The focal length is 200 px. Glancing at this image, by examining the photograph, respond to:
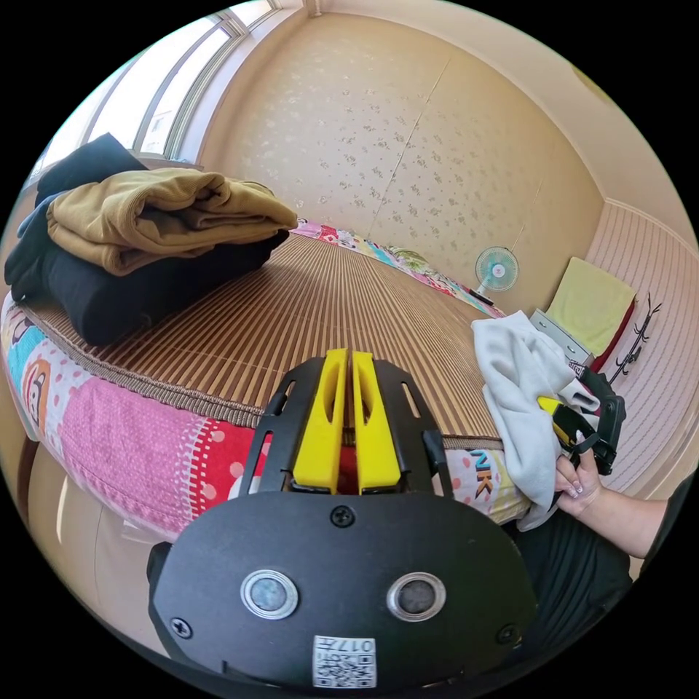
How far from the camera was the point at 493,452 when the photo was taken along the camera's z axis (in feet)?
0.581

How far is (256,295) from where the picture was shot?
25.6 centimetres

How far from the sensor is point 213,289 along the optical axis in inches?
8.91

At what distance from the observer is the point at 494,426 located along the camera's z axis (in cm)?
21.9

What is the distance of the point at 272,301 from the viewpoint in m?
0.261

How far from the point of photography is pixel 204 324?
0.176m

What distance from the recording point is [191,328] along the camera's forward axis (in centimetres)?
16.5

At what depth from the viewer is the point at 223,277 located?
0.237 meters

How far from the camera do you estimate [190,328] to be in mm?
165
